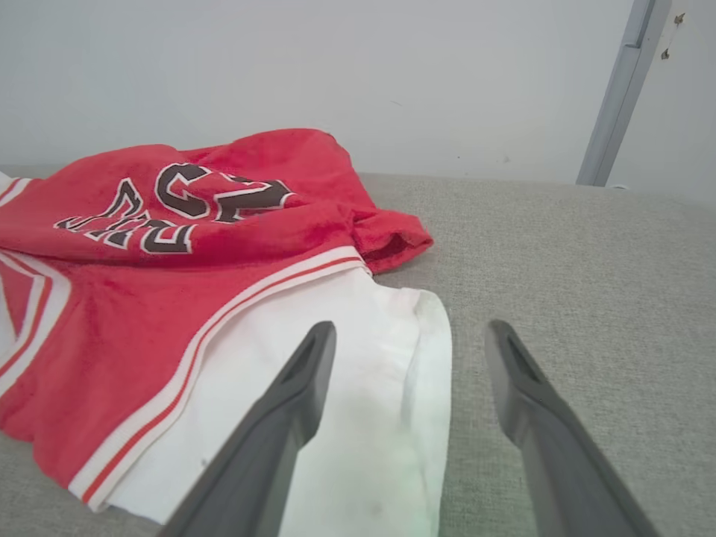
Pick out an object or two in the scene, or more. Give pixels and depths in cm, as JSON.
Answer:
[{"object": "pale wall", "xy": [297, 67], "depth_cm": 47.0}, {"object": "grey vertical post", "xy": [615, 89], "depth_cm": 42.9}]

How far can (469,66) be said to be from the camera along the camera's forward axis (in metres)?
0.435

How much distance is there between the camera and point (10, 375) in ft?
0.614

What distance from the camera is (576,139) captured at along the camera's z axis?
18.52 inches

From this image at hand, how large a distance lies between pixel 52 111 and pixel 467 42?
590 millimetres

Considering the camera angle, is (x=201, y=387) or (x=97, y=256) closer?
(x=201, y=387)

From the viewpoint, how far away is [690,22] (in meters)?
0.381

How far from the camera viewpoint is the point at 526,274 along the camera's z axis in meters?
0.235

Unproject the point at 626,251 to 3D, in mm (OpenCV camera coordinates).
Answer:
(200, -12, 254)

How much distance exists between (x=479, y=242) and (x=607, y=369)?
4.64 inches

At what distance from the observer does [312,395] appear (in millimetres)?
84

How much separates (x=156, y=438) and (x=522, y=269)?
22.1 cm

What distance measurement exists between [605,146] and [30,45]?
2.587 ft

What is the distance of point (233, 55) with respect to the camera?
47.4cm

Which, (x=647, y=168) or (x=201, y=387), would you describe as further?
(x=647, y=168)

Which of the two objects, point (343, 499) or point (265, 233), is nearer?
point (343, 499)

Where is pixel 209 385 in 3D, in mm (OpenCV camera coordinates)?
(-66, 52, 172)

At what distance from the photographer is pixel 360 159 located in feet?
1.761
